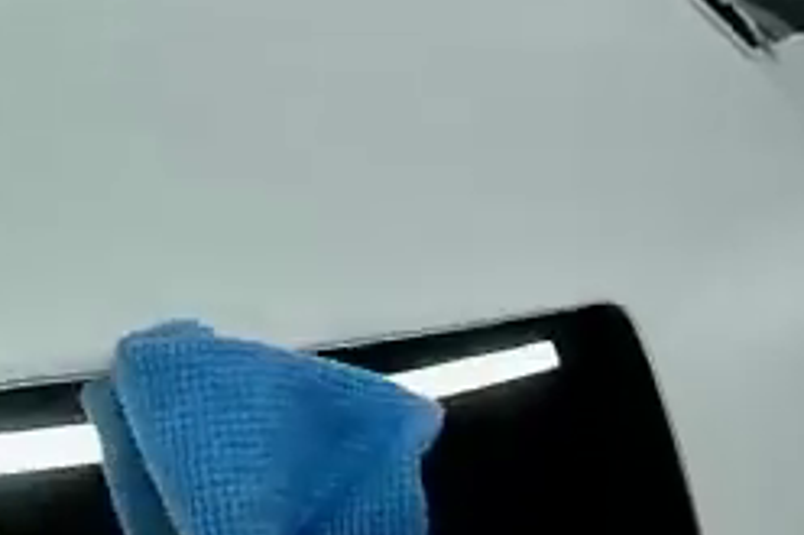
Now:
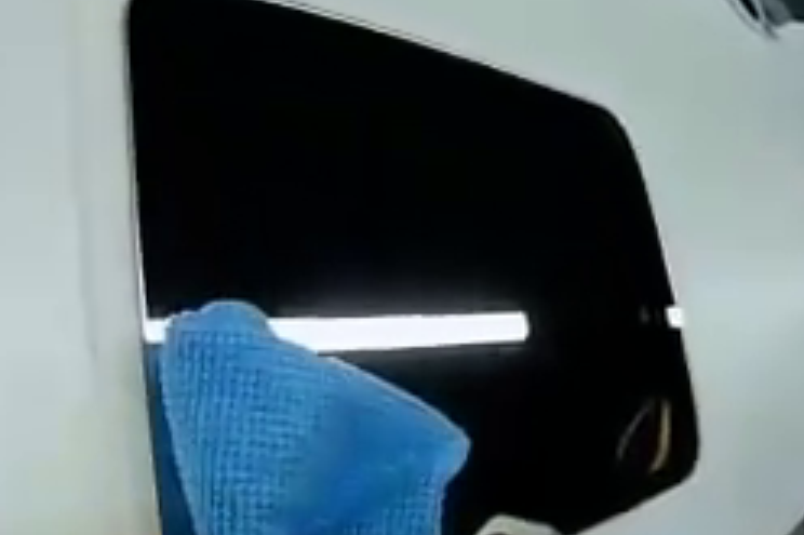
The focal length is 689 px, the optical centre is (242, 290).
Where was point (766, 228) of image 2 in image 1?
[799, 324]
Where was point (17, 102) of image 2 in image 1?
out of view
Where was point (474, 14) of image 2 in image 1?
[432, 233]
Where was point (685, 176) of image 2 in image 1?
[707, 322]
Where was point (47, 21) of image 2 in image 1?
out of view
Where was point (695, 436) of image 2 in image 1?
out of view
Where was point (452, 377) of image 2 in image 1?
out of view
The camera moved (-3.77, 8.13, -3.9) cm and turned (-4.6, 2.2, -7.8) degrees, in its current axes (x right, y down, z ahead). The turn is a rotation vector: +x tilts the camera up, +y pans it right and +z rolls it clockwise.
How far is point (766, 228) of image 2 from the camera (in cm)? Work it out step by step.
In image 1: (799, 324)
Lens distortion: too large to triangulate
Estimated depth ≈ 36.8 cm
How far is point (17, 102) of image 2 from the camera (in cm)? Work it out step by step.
In image 1: out of view, so can't triangulate
Estimated depth ≈ 14.7 cm
